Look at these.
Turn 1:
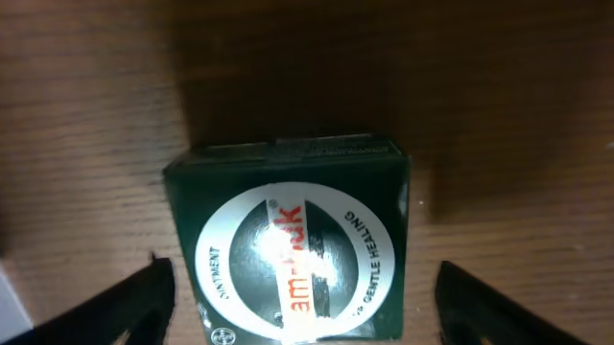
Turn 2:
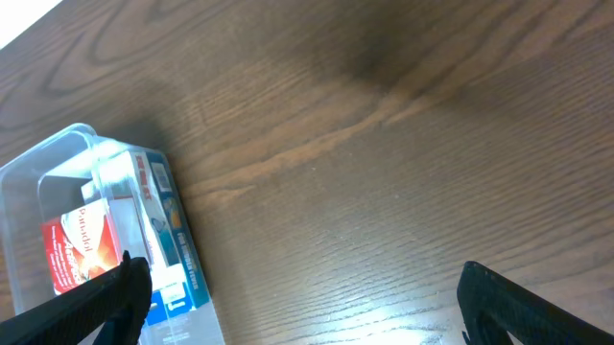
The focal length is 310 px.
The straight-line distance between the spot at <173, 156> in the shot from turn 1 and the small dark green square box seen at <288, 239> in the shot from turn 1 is 4.9 cm.
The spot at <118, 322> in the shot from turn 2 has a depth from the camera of 8.0 cm.
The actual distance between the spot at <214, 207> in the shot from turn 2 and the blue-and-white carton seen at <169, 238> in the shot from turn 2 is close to 5.4 cm.
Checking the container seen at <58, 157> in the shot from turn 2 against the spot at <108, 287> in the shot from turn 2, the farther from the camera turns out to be the container seen at <58, 157> in the shot from turn 2.
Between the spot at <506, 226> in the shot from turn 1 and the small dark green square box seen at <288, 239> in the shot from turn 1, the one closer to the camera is the small dark green square box seen at <288, 239> in the shot from turn 1.
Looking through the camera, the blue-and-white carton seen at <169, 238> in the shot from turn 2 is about 29.9 cm away.
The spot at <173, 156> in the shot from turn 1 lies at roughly 10.1 cm from the camera.
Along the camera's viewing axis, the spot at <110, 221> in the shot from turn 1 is 11.1 cm out.
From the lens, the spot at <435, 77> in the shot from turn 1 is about 9.2 cm away.
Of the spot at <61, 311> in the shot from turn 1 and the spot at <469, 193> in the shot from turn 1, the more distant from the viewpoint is the spot at <61, 311> in the shot from turn 1.
